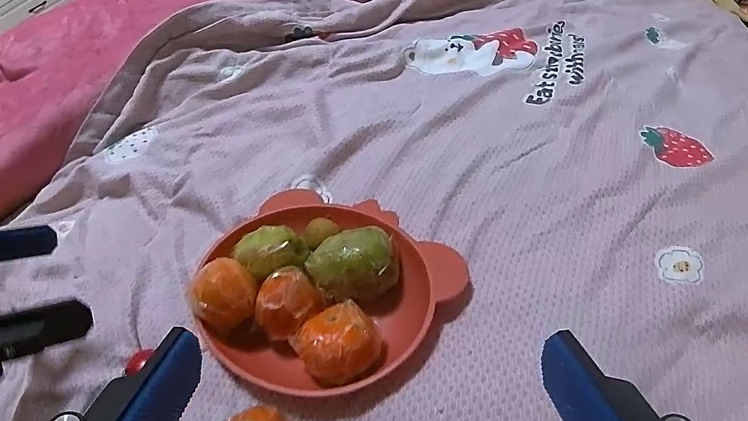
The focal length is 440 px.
Input: To narrow the gap between the plastic-wrapped orange near (338, 344) and the red fruit near (677, 149) by nudging only the red fruit near (677, 149), which side of the red fruit near (677, 149) do you touch, left or right, in the camera's view?
Output: Right
Input: If you scanned the image starting at its right edge, which would you reach last, the red fruit near (677, 149) or the plastic-wrapped orange near (338, 344)?
Output: The plastic-wrapped orange
